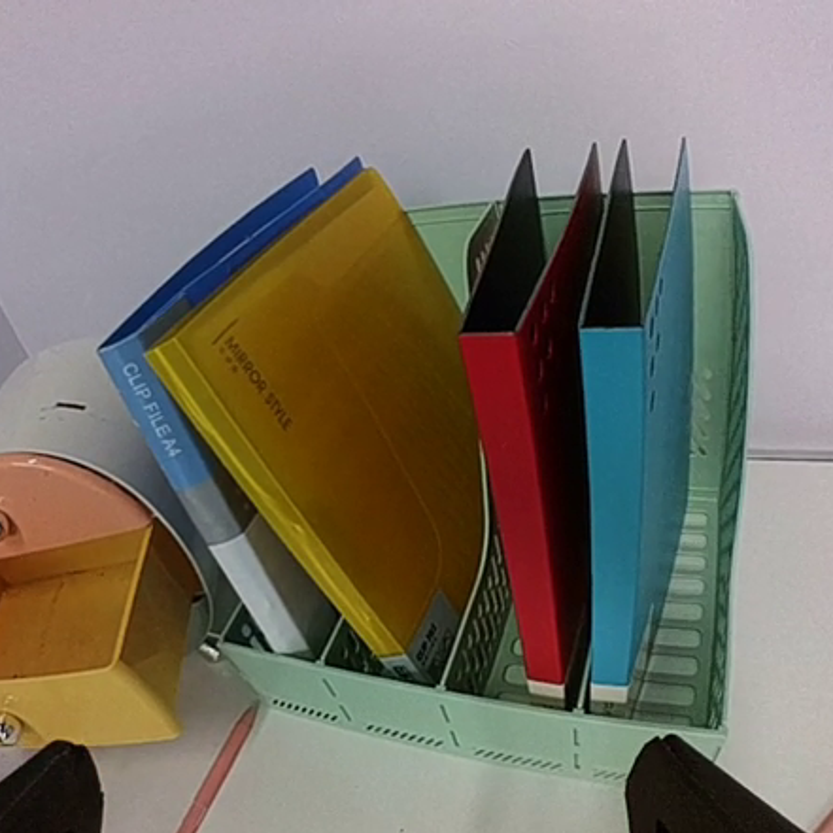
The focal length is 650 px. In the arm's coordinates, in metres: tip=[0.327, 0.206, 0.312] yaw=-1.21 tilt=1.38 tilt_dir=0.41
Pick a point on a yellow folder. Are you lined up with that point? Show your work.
Yellow folder: at (318, 376)
Going straight down, the gripper lands: below the picture
Error right in the picture ≈ -0.040 m
Error up in the picture ≈ 0.249 m
Picture right, in the arm's axes = (cos(yaw), sin(yaw)) = (cos(-1.21), sin(-1.21)) = (0.353, -0.936)
Picture up, in the arm's axes = (-sin(yaw), cos(yaw)) = (0.936, 0.353)
Move = error right × picture right + error up × picture up = -0.040 × (0.353, -0.936) + 0.249 × (0.936, 0.353) = (0.219, 0.125) m
Target = tip + move = (0.327, 0.206) + (0.219, 0.125) = (0.546, 0.331) m
Distance to move = √(0.219² + 0.125²) = 0.252 m
Lined up (within 0.02 m)? 0.252 ≥ 0.02, so no
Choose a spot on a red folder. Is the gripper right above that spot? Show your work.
Red folder: at (554, 533)
Going straight down, the gripper lands: below the picture
Error right in the picture ≈ 0.054 m
Error up in the picture ≈ 0.140 m
Picture right, in the arm's axes = (cos(yaw), sin(yaw)) = (cos(-1.21), sin(-1.21)) = (0.353, -0.936)
Picture up, in the arm's axes = (-sin(yaw), cos(yaw)) = (0.936, 0.353)
Move = error right × picture right + error up × picture up = 0.054 × (0.353, -0.936) + 0.140 × (0.936, 0.353) = (0.150, -0.001) m
Target = tip + move = (0.327, 0.206) + (0.150, -0.001) = (0.477, 0.205) m
Distance to move = √(0.150² + (-0.001)²) = 0.150 m
Lined up (within 0.02 m)? 0.150 ≥ 0.02, so no
